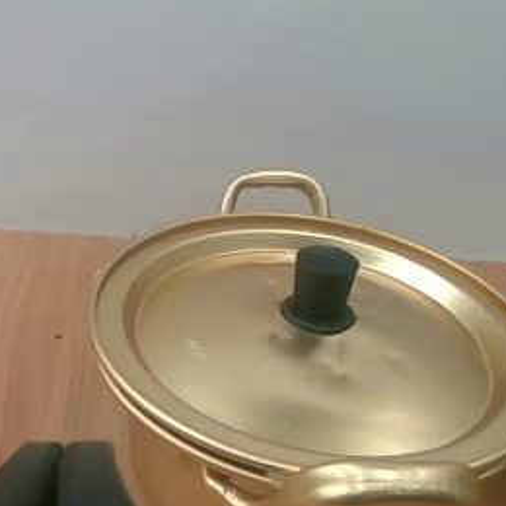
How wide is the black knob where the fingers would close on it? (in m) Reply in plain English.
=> It measures about 0.021m.
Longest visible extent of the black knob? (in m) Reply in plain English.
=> around 0.033m
